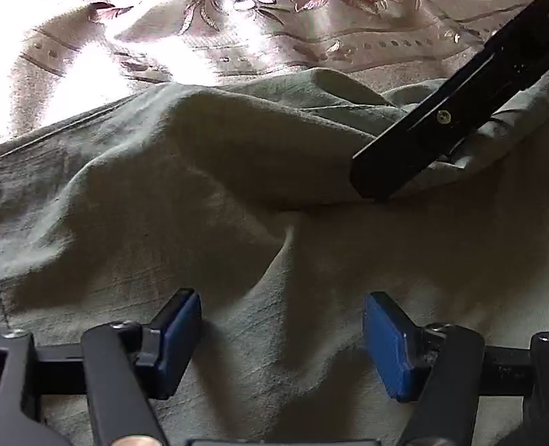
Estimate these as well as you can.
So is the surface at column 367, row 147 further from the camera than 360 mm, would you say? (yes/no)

no

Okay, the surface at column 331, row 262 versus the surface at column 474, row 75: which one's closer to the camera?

surface at column 474, row 75

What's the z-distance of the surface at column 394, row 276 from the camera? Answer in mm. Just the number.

187

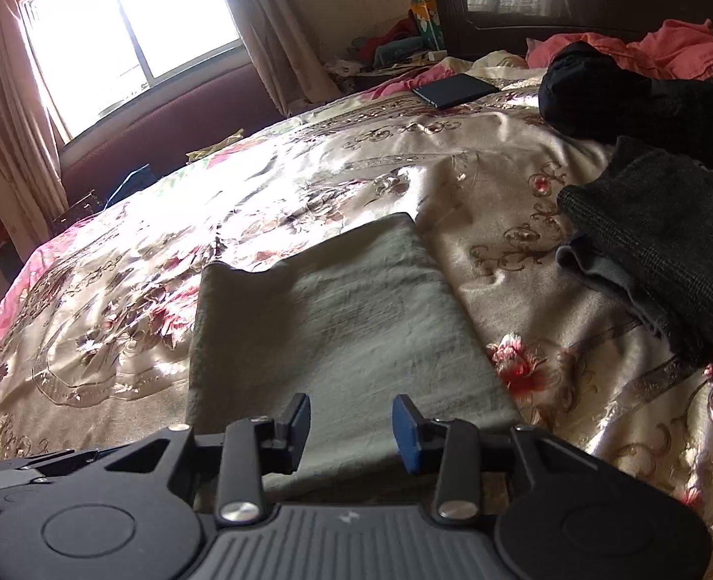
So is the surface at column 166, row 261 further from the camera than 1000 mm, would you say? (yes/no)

no

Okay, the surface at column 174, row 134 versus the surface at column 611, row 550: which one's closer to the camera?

surface at column 611, row 550

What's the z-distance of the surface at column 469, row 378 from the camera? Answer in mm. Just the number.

187

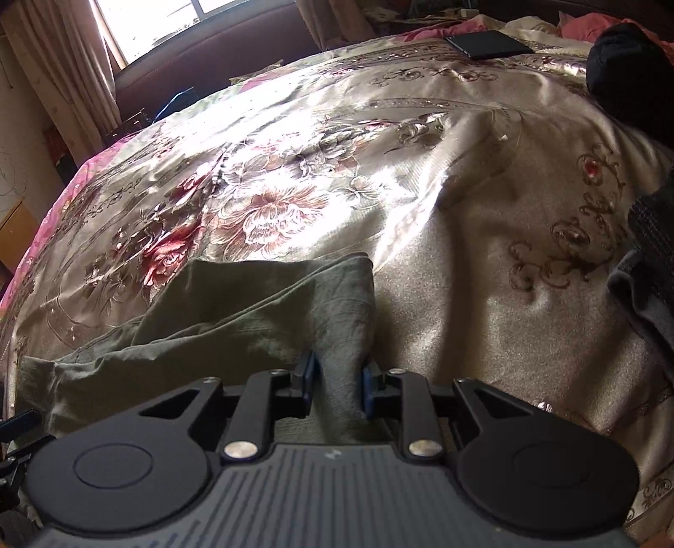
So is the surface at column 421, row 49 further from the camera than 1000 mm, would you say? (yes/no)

no

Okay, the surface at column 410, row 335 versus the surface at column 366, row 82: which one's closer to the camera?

surface at column 410, row 335

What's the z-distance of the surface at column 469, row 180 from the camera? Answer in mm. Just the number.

213

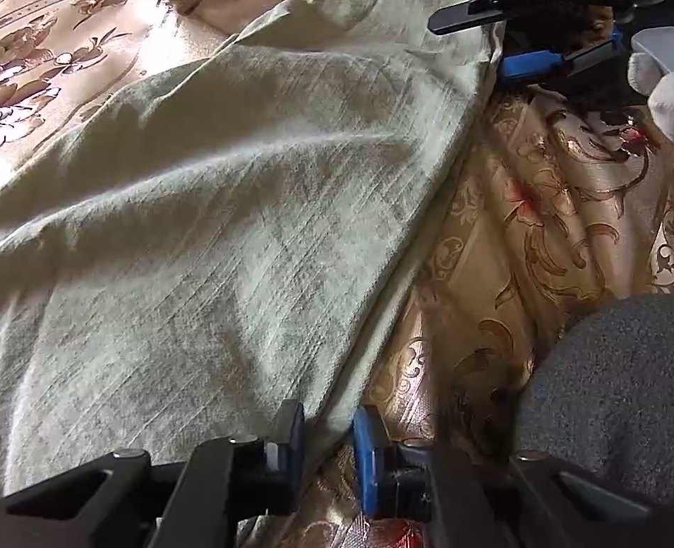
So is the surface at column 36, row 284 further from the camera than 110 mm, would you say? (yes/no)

yes

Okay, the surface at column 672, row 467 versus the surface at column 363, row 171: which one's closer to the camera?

surface at column 672, row 467

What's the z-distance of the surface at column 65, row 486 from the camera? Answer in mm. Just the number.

76

